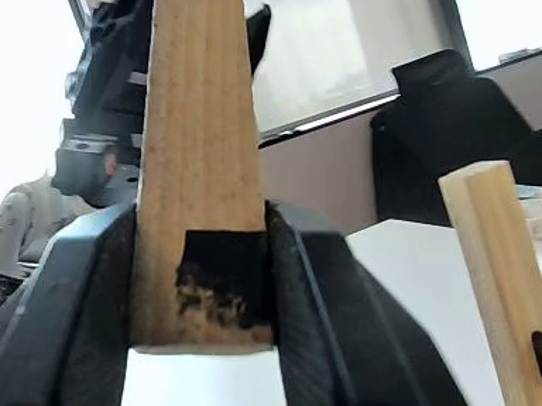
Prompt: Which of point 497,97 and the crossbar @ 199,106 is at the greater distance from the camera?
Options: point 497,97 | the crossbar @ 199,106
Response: point 497,97

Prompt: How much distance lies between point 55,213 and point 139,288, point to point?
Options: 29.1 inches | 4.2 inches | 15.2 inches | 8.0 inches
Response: 8.0 inches

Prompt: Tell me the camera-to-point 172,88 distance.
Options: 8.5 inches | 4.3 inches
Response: 4.3 inches

